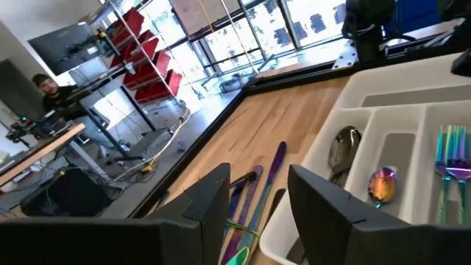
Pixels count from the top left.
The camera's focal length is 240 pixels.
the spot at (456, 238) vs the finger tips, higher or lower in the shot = lower
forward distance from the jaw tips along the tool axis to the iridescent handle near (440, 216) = 9.6cm
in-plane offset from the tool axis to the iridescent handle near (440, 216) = right by 19.0cm, down by 10.0cm
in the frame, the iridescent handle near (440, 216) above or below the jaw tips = below
